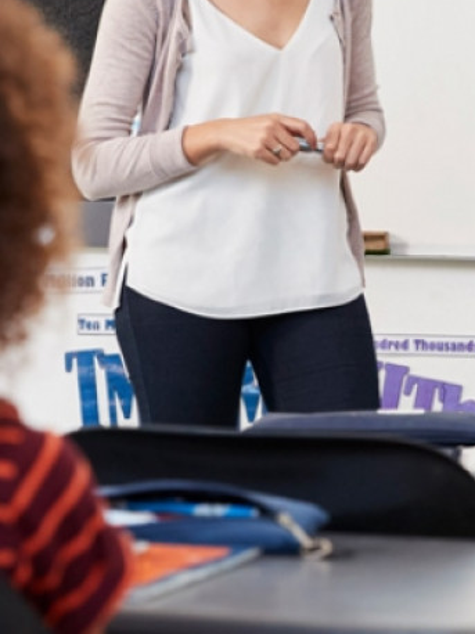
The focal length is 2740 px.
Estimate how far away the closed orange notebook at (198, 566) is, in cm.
183.5
